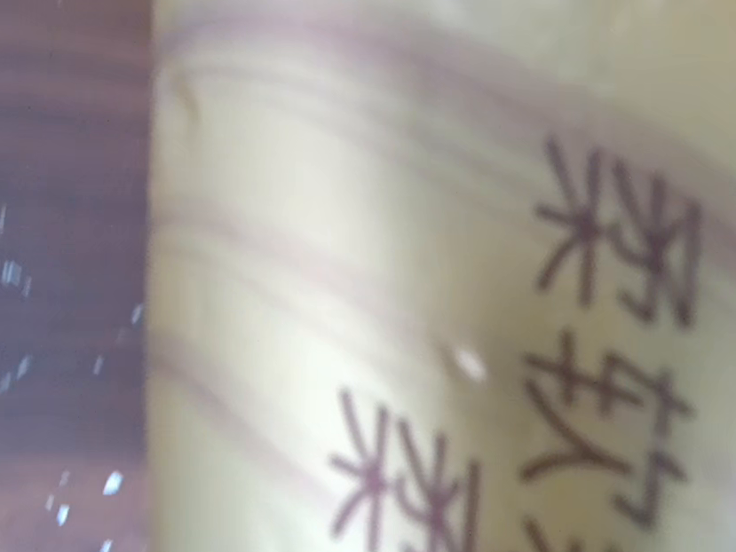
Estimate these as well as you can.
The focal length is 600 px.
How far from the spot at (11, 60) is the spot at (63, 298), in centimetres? Close to 7.8 centimetres.
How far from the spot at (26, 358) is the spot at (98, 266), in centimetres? Close to 3.7 centimetres.
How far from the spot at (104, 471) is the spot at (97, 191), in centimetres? Close to 8.7 centimetres.
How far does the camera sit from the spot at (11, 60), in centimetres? Looks like 21.8 centimetres.
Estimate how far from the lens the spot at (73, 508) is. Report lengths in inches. It's roughly 7.9 inches from the lens.
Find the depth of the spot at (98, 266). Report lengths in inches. I'd estimate 8.2 inches.
